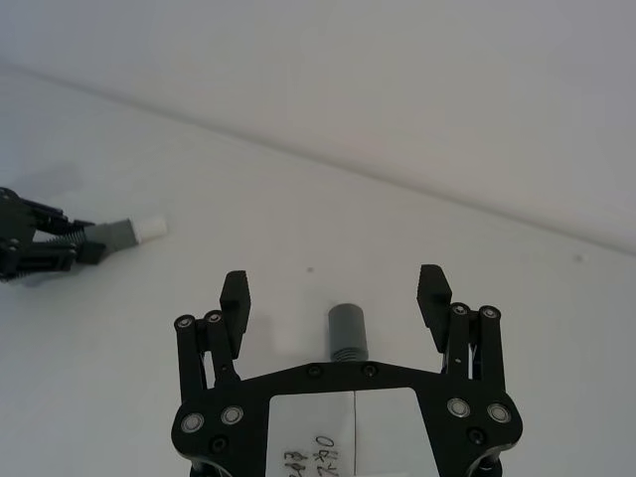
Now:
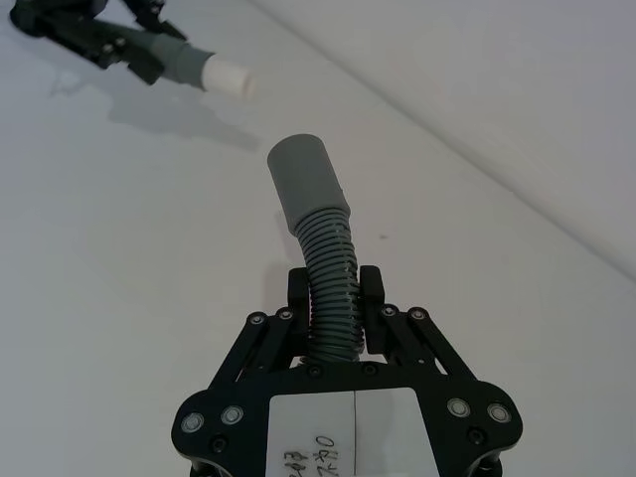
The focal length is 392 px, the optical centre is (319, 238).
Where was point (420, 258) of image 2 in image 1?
[351, 285]
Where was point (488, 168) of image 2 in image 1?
[376, 190]
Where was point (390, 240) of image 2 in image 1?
[320, 279]
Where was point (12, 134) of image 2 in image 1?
out of view
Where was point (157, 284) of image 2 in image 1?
[116, 402]
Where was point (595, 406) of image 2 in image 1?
[525, 354]
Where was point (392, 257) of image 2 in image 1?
[327, 293]
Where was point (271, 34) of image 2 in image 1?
[142, 124]
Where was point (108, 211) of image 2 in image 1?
[33, 348]
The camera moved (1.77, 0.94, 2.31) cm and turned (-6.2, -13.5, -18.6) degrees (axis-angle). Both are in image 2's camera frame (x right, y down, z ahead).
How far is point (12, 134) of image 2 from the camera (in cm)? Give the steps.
In image 1: out of view, so can't triangulate
Depth by eye ~ 33.3 cm
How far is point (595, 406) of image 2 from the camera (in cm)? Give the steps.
In image 1: (525, 354)
Lens distortion: small
Corrected for the turn = (525, 354) rotated by (6.2, 13.5, 18.6) degrees = (599, 406)
Disparity in x = 599 - 595 = 4 px, too small to triangulate
Depth by eye ~ 25.9 cm
